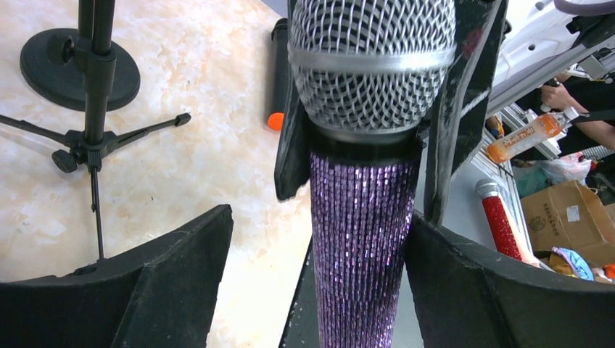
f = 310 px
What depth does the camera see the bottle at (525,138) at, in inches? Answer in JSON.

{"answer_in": 33.6}

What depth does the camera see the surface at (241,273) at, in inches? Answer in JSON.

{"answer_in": 13.9}

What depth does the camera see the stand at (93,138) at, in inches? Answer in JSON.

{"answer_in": 10.9}

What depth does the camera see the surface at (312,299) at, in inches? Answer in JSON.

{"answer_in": 15.1}

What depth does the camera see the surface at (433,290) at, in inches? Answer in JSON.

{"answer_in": 4.1}

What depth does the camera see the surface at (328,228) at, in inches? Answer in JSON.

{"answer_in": 4.5}

